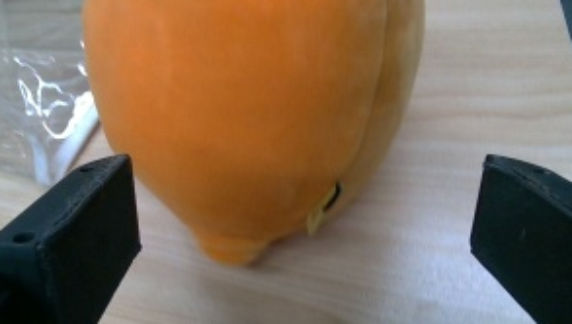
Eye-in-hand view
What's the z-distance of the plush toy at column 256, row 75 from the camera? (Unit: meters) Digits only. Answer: 0.100
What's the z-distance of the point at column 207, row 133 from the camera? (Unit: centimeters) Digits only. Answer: 11.0
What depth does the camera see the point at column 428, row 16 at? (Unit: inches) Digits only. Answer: 9.8
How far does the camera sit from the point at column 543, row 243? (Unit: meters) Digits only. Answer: 0.079
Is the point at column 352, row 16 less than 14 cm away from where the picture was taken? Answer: yes
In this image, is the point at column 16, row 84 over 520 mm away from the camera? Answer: no
